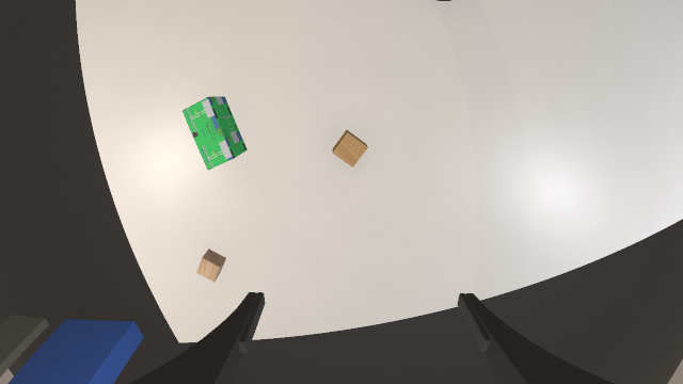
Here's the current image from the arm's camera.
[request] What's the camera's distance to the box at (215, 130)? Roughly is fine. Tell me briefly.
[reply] Close to 32 cm.
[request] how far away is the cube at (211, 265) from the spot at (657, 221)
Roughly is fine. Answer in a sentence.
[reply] They're about 87 cm apart.
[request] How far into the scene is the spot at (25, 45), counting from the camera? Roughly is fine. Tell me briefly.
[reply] Somewhere near 102 cm.
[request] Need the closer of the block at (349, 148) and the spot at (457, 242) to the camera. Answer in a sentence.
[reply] The block at (349, 148) is closest.
